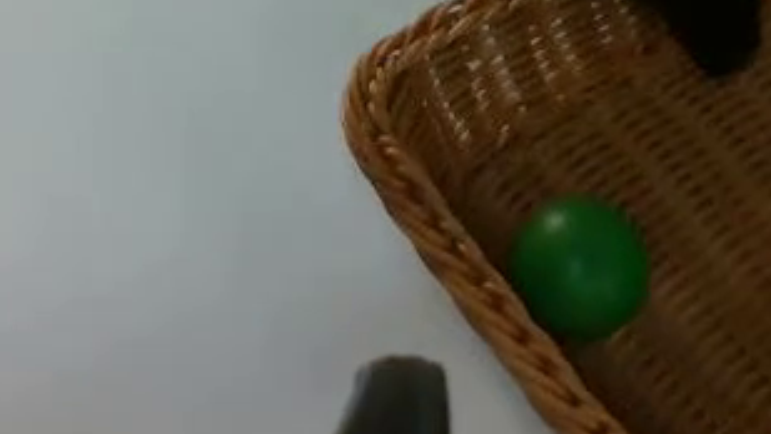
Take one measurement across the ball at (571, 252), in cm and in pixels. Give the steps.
Physical size ≈ 4.4 cm
Opposite edges: (541, 207), (622, 328)
Size in pixels = √((622 − 541)² + (328 − 207)²) = 146 px
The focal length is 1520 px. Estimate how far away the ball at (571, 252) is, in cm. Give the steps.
Depth = focal length × physical size ÷ size in pixels = 1520 × 4.4 ÷ 146 = 45.8 cm
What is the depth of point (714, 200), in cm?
51.7
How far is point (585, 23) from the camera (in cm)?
52.5
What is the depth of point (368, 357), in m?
0.493
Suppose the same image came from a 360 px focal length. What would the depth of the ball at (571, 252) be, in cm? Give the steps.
Depth = focal length × physical size ÷ size in pixels = 360 × 4.4 ÷ 146 = 10.8 cm
